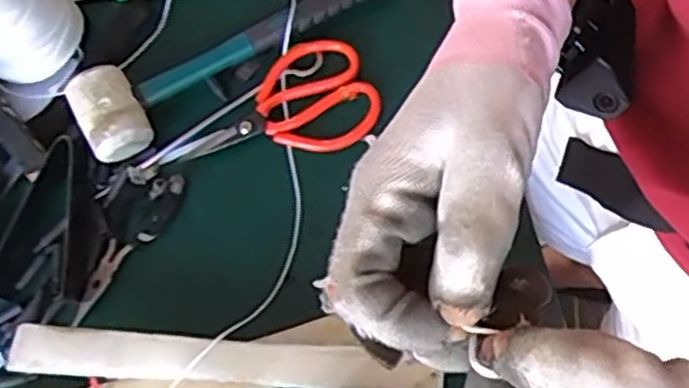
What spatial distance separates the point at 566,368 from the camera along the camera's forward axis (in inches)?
8.67

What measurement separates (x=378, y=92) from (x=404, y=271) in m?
0.388

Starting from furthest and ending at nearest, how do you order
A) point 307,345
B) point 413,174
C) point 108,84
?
point 108,84
point 307,345
point 413,174

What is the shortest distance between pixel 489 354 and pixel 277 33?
46.3cm

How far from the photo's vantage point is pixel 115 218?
64.5 centimetres

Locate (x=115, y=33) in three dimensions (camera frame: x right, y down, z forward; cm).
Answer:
(-19.6, -14.2, 68.9)

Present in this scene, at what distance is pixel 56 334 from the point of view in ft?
1.880

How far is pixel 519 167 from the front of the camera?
24.9 centimetres

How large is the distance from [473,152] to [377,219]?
3.9cm

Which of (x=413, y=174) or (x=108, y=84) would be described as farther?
(x=108, y=84)

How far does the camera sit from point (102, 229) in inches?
25.26

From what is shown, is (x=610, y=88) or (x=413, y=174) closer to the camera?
(x=413, y=174)

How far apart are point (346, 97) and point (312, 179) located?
0.076 m

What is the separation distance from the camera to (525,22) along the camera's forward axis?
10.67 inches

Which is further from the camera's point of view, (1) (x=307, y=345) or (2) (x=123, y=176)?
(2) (x=123, y=176)

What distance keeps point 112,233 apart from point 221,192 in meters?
0.087

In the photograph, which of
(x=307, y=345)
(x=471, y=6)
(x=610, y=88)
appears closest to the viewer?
(x=471, y=6)

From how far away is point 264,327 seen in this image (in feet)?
1.927

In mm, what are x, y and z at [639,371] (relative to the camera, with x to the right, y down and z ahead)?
(84, 50, 212)

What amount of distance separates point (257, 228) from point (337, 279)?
1.372 ft

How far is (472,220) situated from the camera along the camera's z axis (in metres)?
0.247

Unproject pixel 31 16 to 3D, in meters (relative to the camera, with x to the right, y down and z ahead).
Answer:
(-0.245, -0.144, 0.638)

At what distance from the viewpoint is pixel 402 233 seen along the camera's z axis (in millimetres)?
257
